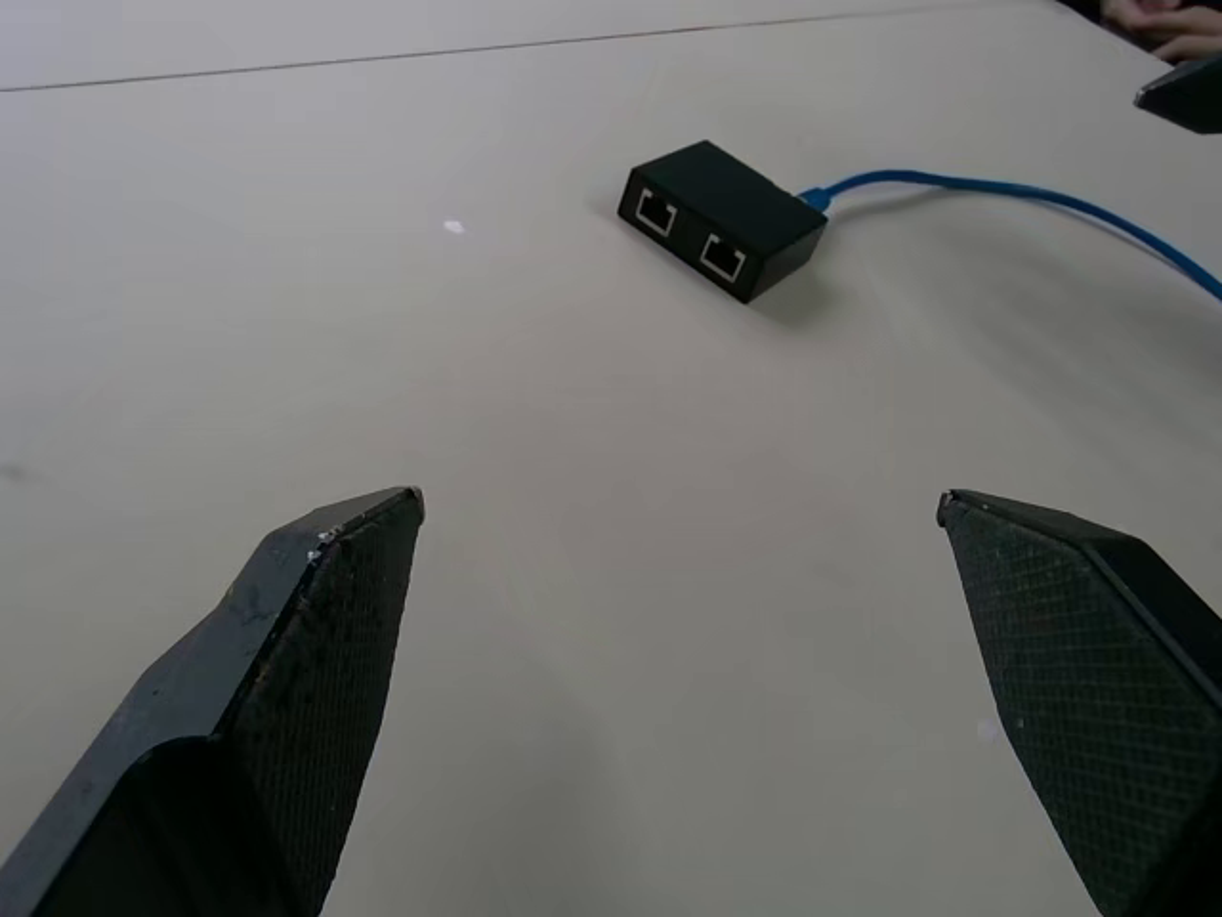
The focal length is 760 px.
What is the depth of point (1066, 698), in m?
0.072
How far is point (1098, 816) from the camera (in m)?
0.067
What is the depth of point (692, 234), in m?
0.249
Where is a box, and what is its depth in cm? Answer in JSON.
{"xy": [722, 220], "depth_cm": 24.4}
